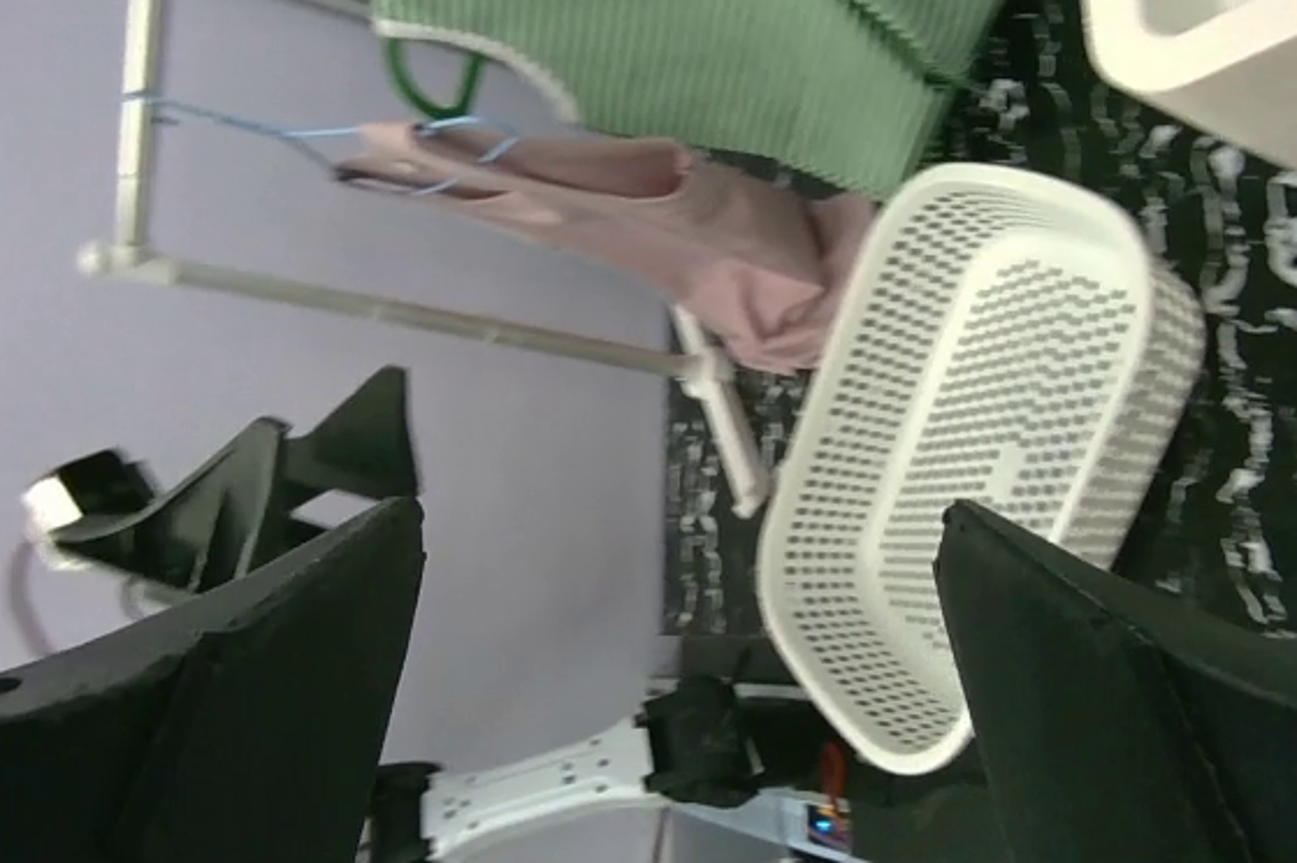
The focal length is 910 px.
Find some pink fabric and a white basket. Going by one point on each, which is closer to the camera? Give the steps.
Pink fabric: at (752, 256), depth ~ 75.0 cm
White basket: at (1010, 365), depth ~ 61.0 cm
Comparison: 61.0 < 75.0
Closer to the camera: white basket
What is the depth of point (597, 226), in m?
0.751
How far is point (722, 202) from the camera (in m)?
0.687
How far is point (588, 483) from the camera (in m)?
1.038
